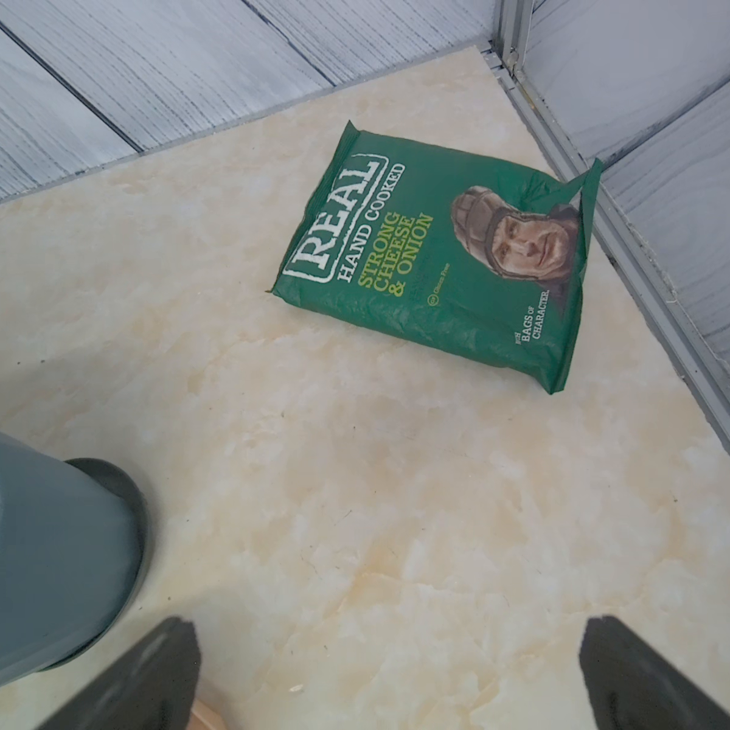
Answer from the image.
- What's the actual width across the green crisp bag at [438, 249] in cm? Digits only.
= 24.3
- Tell me the distance from the camera to the green crisp bag at [438, 249]. Measure in cm. Digits only.
= 32.6
